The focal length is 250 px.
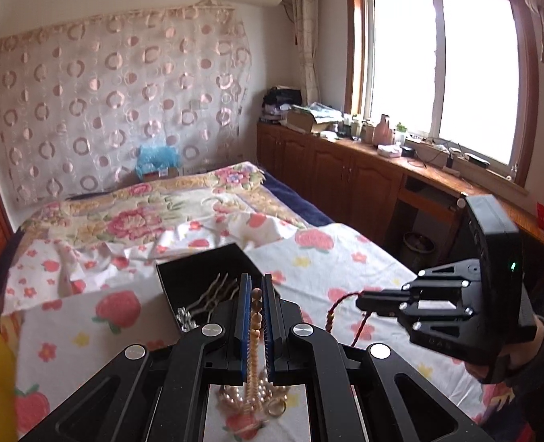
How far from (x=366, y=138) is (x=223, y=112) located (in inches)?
48.74

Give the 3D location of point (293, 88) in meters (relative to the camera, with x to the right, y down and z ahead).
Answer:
(0.216, -1.243, 2.089)

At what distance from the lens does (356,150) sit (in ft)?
4.793

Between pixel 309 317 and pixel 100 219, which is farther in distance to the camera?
pixel 100 219

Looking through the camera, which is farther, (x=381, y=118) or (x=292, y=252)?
(x=381, y=118)

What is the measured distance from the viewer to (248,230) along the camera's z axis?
0.932 meters

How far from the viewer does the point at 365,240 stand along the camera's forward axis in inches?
20.19

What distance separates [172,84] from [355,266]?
78.32 inches

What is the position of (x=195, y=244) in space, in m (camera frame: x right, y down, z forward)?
(-0.285, 0.091, 0.899)

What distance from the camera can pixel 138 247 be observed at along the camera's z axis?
32.92 inches

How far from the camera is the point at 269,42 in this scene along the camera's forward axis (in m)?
1.938

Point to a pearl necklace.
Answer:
[254, 332]

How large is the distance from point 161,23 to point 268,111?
130.1cm

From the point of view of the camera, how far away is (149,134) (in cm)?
180.6

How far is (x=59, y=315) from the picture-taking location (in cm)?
25.9

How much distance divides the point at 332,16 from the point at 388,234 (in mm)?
1908

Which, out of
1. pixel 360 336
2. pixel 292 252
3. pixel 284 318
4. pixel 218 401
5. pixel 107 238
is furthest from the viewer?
pixel 107 238

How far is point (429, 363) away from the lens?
0.252 m
